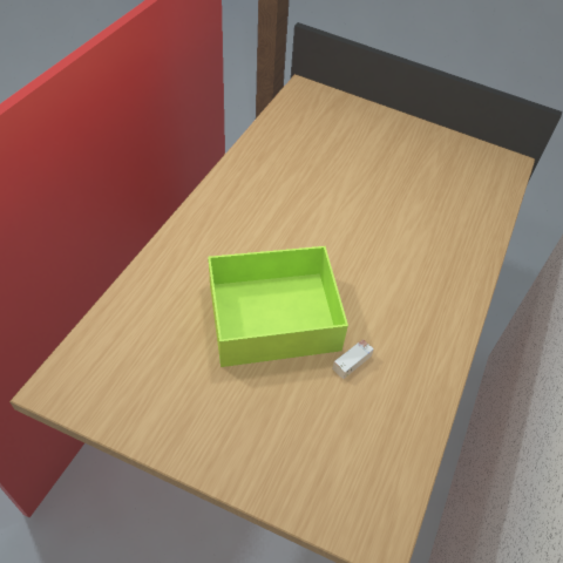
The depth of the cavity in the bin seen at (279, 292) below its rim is 76 millimetres.
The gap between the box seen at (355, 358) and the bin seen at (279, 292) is 15 millimetres.
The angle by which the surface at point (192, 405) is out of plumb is 90 deg.
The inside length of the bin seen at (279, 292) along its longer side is 204 millimetres.
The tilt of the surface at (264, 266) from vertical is 0 deg.
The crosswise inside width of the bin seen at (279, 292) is 170 millimetres.
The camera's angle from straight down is 38 deg.
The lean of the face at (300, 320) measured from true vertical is 90 deg.
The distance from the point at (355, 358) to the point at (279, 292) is 200 millimetres.
